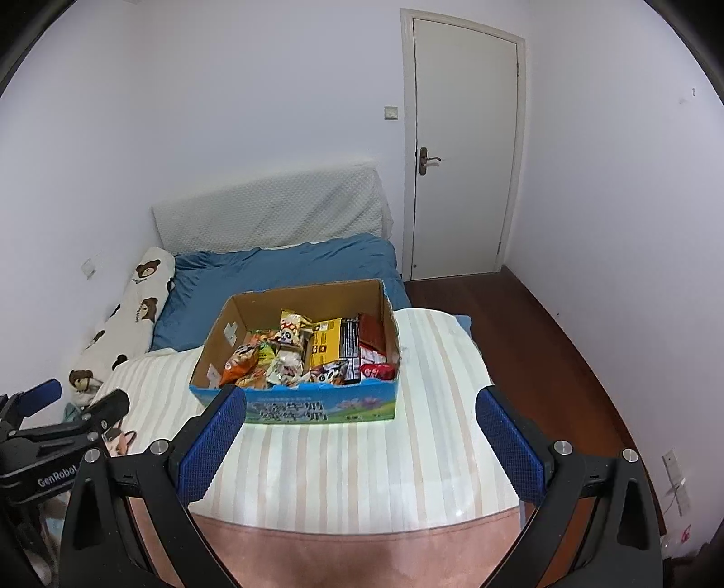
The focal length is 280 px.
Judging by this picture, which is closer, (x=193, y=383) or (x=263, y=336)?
(x=193, y=383)

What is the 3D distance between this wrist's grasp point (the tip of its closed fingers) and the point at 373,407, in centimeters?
30.4

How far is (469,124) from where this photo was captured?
1.459 m

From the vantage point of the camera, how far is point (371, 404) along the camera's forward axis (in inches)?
15.86

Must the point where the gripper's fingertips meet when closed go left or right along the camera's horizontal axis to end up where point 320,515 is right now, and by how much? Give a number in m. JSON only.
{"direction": "left", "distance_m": 0.058}

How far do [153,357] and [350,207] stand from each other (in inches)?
56.26

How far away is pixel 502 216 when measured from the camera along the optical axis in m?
1.924

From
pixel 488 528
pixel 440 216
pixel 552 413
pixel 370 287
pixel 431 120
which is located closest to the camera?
pixel 488 528

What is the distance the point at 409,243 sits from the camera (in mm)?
1997

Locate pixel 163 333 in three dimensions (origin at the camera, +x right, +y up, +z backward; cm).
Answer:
(-96.8, -13.1, -113.2)

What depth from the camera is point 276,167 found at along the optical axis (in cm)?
153.1

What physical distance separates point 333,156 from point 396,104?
1.728 ft

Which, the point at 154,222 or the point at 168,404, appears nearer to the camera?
the point at 168,404

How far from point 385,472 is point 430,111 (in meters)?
1.847

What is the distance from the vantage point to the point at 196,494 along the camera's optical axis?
61 mm

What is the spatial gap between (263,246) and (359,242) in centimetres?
63.9

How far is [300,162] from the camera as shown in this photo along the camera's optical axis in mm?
1540

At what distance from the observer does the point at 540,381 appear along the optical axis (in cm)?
134.7

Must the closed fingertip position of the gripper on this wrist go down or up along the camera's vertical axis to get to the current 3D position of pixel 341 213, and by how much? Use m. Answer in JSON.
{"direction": "up", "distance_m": 0.622}

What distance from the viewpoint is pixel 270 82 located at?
3.895 ft

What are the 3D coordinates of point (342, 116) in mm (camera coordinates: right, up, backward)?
(-102, 1137, -1390)

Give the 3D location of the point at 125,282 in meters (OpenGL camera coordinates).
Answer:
(-1.350, 0.137, -1.186)

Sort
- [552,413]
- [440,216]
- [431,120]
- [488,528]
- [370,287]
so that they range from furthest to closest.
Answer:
[440,216]
[431,120]
[552,413]
[370,287]
[488,528]

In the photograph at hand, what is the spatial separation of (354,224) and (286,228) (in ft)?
1.431

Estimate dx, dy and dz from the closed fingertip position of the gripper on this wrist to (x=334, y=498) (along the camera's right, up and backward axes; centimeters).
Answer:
(-3.8, -24.7, -21.2)

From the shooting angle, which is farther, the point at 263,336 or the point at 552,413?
the point at 552,413

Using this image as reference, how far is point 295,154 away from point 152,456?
1774 mm
